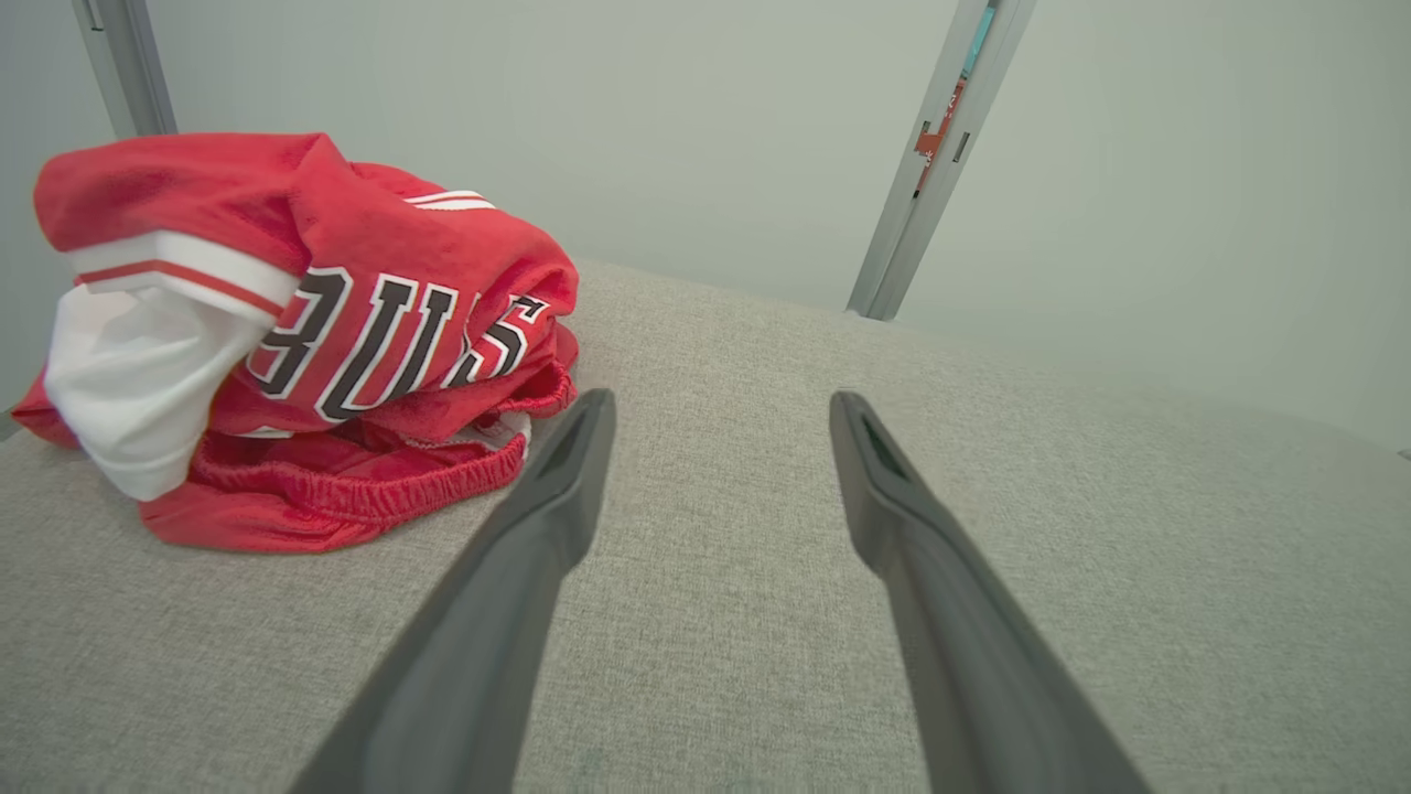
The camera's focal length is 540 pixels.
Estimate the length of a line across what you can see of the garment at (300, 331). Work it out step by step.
Real size ~ 14.7 cm
Edges: (280, 550), (318, 135)
Size in pixels = sqrt((318 - 280)**2 + (550 - 135)**2) = 417 px
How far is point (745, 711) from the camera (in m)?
0.182
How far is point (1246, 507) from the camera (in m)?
0.328
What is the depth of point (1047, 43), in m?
0.581
